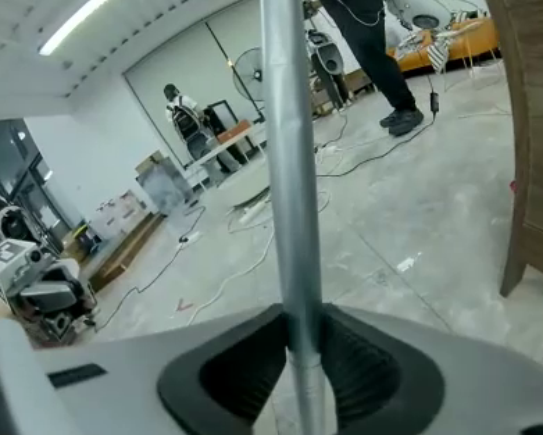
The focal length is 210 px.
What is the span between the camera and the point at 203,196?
2990 mm

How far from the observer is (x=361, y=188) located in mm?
884

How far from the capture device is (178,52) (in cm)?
309.8

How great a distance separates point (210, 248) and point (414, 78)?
11.287ft

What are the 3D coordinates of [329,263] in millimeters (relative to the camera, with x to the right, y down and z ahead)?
(185, 150, 652)

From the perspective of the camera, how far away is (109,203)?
3.248 metres

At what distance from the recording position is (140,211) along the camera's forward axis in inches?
147.11

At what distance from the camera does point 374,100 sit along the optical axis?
2.286m

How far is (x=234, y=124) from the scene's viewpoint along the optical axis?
340.2cm

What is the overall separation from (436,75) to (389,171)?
2.447 meters

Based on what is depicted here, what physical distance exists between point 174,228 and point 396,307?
2.445 m

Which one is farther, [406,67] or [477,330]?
[406,67]

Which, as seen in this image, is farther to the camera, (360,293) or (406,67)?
(406,67)

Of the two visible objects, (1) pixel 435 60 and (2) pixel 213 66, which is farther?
(2) pixel 213 66

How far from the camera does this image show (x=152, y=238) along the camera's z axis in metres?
2.767

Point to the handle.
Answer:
(285, 131)

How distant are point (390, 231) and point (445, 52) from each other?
8.953 ft

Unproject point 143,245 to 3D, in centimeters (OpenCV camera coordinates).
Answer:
(-176.4, 39.7, 273.8)
